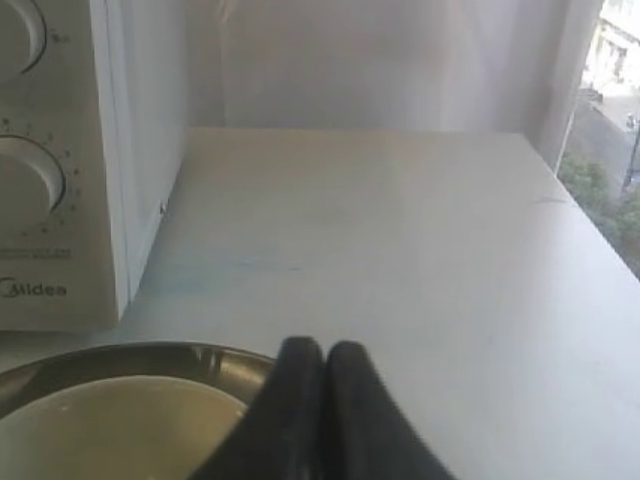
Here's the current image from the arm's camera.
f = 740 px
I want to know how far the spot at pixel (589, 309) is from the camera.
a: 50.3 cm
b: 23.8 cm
a
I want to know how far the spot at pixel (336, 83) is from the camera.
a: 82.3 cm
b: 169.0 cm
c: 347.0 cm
a
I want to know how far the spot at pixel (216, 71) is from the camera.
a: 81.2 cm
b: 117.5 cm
a
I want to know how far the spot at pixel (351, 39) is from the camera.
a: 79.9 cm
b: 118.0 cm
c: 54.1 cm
a
